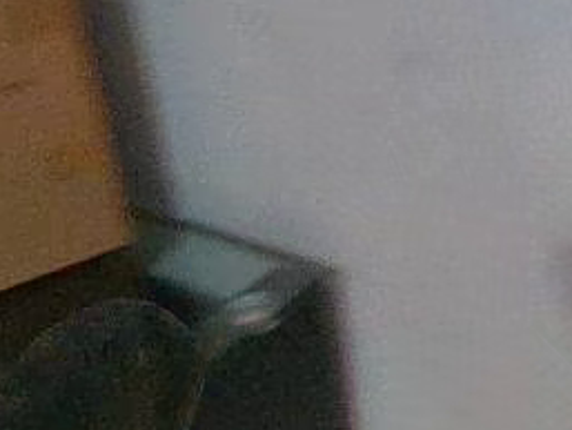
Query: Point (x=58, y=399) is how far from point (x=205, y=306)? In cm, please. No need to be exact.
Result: 47cm
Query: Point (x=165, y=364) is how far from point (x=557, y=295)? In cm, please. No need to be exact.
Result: 43cm
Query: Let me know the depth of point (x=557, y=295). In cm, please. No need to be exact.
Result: 49cm
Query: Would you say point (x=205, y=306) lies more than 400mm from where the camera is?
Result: Yes
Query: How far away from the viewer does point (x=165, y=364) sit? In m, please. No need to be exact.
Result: 0.09m
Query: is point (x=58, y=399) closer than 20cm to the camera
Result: Yes
